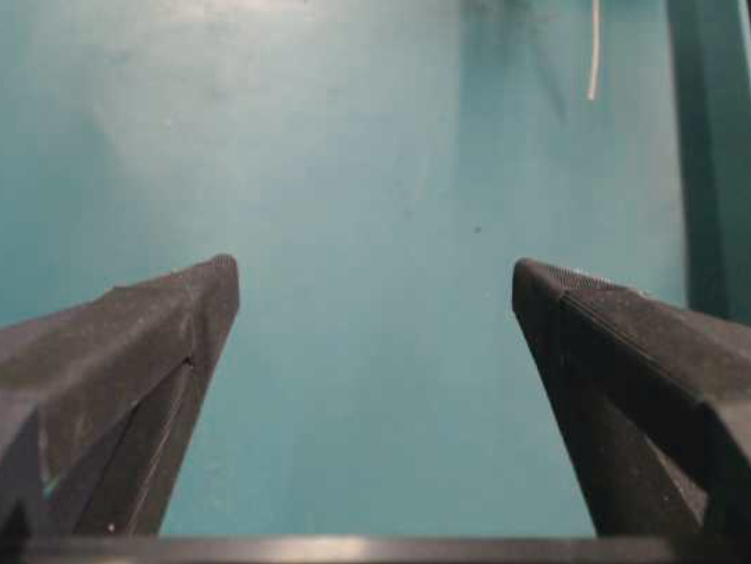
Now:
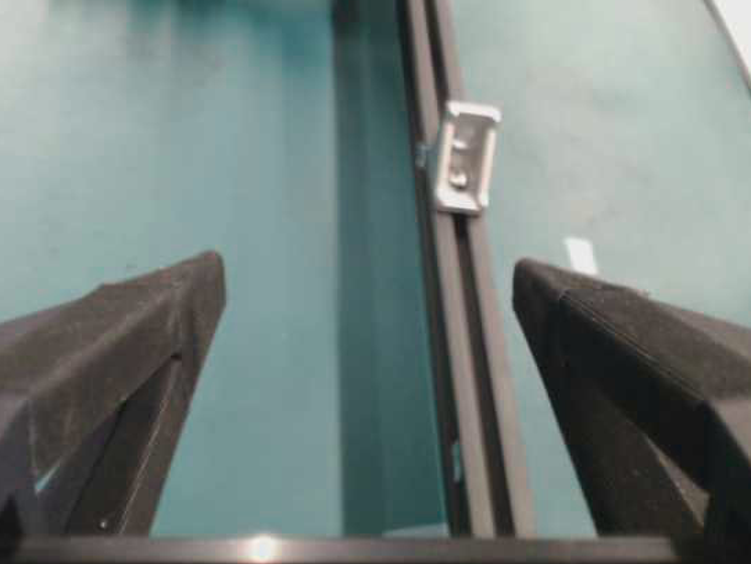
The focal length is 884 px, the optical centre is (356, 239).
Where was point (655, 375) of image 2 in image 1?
on the gripper
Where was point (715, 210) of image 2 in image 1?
out of view
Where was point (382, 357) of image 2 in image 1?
hidden
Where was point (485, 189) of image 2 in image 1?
out of view
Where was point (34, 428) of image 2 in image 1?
on the gripper
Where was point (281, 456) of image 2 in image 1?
hidden
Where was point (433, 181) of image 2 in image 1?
out of view
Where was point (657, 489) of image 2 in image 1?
on the gripper
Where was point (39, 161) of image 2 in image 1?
[381, 120]
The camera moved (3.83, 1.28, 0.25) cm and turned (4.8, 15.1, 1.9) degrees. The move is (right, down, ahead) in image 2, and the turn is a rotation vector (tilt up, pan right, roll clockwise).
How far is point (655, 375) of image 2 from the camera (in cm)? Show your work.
In image 1: it moves with the camera, so can't triangulate
Estimated depth ≈ 10.9 cm
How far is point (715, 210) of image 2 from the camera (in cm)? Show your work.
In image 1: out of view, so can't triangulate
Estimated depth ≈ 41.2 cm
